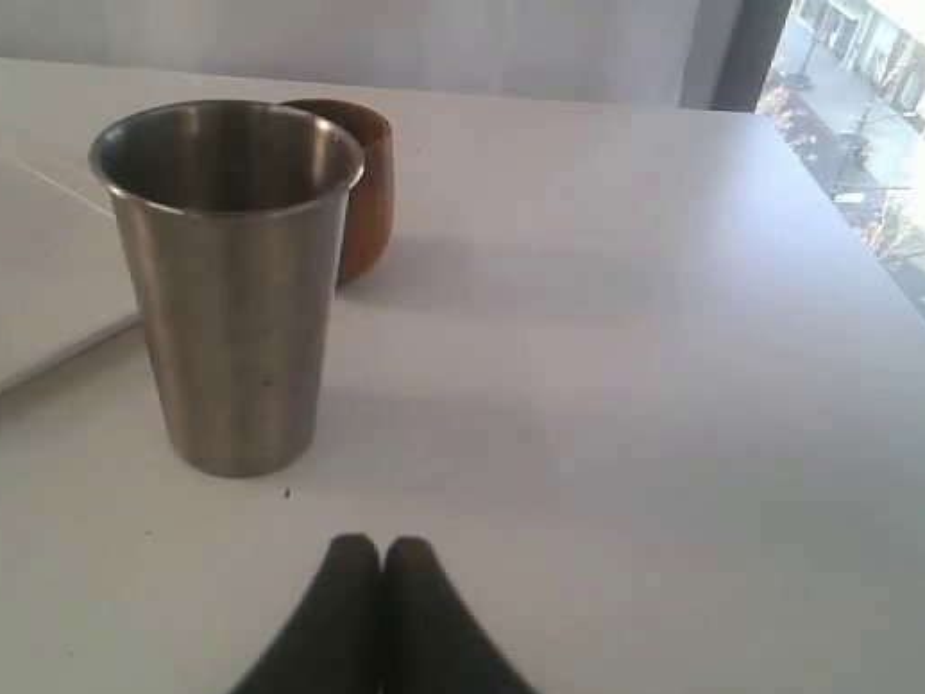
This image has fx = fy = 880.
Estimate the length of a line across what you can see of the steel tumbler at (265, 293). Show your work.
Actual span ≈ 13.6 cm
Opposite edges: (210, 100), (309, 444)
Span in pixels = √((309 − 210)² + (444 − 100)²) = 358 px
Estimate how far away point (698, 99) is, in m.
0.766
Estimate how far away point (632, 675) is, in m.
0.284
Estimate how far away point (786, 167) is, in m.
0.627
